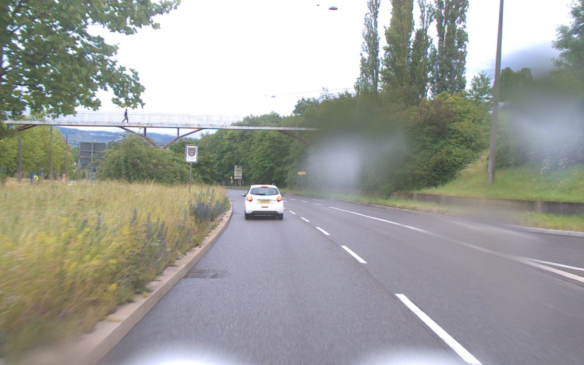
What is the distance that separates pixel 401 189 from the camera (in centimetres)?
4138

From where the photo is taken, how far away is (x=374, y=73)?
3102 inches

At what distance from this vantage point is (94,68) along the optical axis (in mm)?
12755

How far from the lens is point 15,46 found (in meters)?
12.8

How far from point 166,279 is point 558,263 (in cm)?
769

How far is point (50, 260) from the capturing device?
5.47 m

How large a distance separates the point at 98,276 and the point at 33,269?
1.23 meters

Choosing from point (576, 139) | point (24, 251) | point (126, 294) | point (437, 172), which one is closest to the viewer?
point (24, 251)

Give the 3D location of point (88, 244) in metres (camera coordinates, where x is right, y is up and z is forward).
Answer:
(-2.61, -0.75, 6.98)

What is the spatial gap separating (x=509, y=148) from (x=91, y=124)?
48584mm

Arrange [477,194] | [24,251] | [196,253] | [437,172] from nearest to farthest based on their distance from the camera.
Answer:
1. [24,251]
2. [196,253]
3. [477,194]
4. [437,172]

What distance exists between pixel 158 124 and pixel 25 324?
63523 mm

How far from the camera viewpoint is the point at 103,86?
13.4 meters

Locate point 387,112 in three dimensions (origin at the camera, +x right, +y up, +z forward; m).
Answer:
(11.33, 7.93, 64.45)

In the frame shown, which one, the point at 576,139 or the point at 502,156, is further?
the point at 502,156

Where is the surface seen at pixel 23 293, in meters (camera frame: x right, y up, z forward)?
(-2.31, -0.91, 4.70)

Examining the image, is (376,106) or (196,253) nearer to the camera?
(196,253)

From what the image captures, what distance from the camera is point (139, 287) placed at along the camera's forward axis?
22.3 ft

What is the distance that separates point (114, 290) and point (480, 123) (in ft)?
138

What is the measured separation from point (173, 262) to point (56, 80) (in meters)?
6.99

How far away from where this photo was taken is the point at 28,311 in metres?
4.64

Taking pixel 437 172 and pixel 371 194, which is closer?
pixel 437 172

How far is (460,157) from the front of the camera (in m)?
36.9
